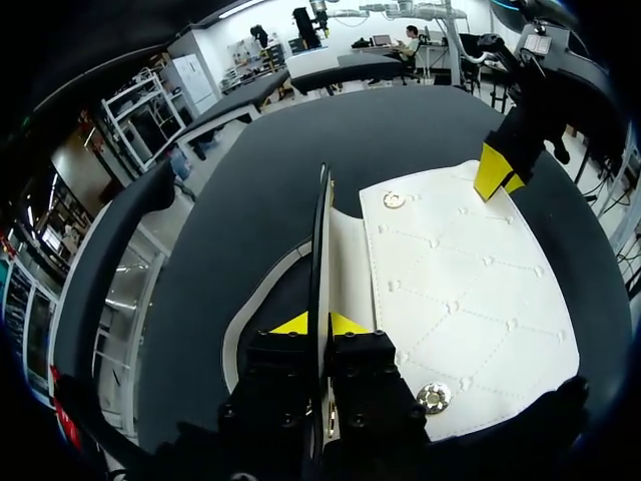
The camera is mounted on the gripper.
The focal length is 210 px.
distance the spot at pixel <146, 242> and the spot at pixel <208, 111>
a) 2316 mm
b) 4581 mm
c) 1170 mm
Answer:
c
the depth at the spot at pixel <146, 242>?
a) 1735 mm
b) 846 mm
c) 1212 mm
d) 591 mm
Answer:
c
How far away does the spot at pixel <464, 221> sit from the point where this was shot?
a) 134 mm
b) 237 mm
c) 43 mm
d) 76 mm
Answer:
a
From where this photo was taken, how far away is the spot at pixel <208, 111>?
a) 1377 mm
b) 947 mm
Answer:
a
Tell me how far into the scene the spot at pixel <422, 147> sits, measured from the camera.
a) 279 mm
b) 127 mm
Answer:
a
